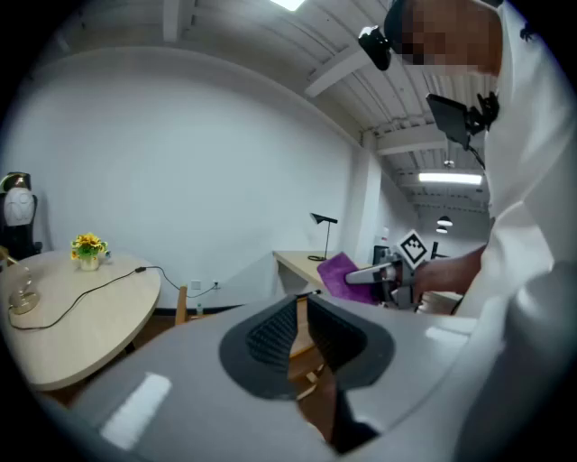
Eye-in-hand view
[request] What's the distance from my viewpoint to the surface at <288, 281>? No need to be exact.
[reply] approximately 159cm
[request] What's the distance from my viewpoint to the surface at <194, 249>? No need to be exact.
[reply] approximately 103cm
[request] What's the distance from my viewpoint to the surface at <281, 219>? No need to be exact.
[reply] approximately 144cm
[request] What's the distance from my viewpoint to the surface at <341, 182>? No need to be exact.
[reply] approximately 186cm
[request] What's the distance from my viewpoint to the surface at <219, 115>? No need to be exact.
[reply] approximately 94cm
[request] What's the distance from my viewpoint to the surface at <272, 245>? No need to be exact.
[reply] approximately 142cm
